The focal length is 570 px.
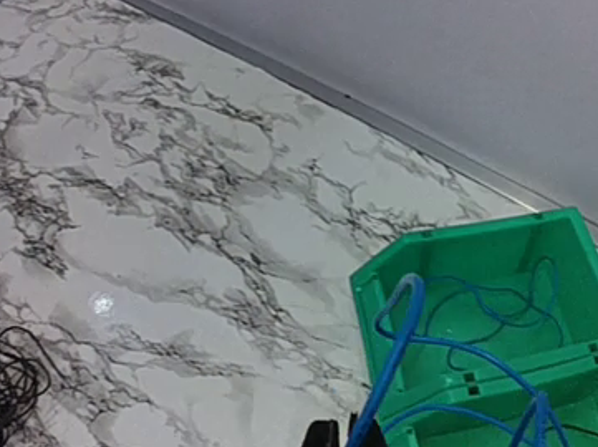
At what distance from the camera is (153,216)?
530 mm

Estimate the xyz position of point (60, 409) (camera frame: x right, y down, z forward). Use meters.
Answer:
(-0.192, 0.153, 0.420)

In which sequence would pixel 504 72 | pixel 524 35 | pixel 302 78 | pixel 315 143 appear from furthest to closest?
pixel 302 78 > pixel 315 143 > pixel 504 72 > pixel 524 35

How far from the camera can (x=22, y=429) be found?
0.410m

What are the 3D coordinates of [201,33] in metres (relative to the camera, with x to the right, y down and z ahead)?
(-0.129, -0.242, 0.702)

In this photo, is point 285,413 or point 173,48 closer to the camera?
point 285,413

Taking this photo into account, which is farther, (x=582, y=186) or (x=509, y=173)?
(x=509, y=173)

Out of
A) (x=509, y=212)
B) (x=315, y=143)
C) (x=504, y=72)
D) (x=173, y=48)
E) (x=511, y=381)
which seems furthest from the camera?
(x=173, y=48)

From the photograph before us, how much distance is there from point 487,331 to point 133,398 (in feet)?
0.932

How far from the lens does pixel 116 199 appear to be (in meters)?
0.545

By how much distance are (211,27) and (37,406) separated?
20.04 inches

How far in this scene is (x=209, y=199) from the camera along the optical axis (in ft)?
1.768

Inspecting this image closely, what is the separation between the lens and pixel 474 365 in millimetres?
417

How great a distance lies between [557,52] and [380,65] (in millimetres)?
195

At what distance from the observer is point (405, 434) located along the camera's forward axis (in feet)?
1.154

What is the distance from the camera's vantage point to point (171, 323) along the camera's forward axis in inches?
18.25

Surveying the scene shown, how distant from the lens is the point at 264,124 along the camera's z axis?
0.593m

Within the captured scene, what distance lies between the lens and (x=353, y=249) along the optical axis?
1.622 feet

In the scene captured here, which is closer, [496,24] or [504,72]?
[496,24]

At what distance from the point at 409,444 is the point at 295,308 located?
157 mm

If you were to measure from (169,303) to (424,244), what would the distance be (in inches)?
8.57

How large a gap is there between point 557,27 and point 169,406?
0.418 metres

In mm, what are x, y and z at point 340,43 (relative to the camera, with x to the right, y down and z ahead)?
(42, -187, 574)
